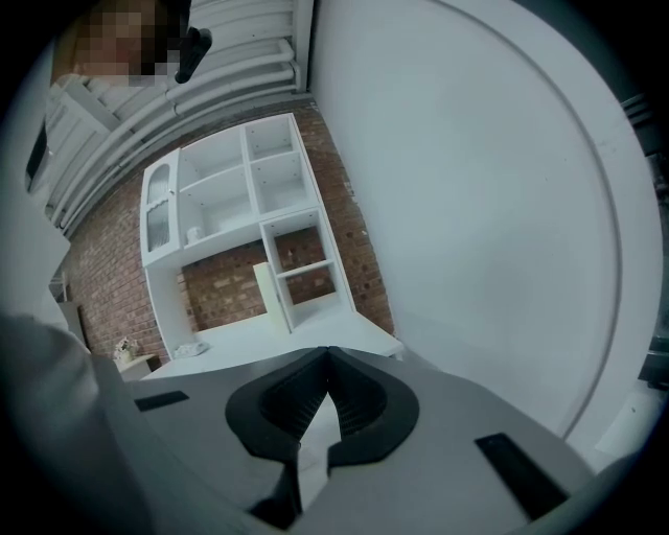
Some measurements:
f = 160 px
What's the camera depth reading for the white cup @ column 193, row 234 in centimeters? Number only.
58.2
